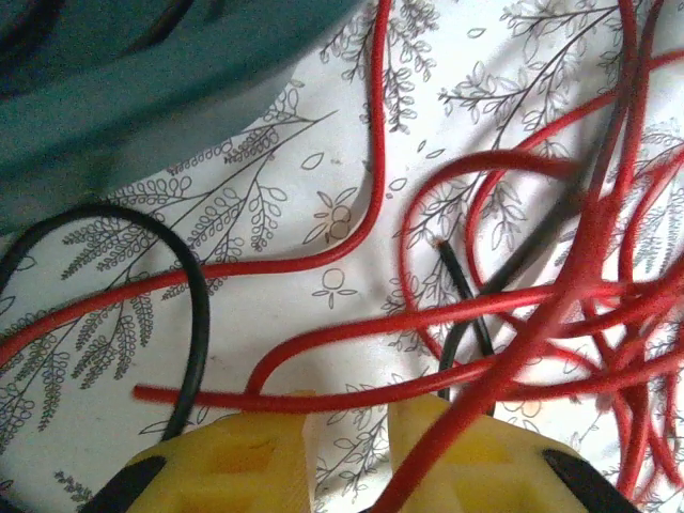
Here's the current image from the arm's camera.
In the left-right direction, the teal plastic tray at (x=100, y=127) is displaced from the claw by 2.3 cm left.
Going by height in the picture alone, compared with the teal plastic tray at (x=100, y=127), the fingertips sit lower.
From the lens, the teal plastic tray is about 3.6 cm away.
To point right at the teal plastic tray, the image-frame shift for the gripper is up.
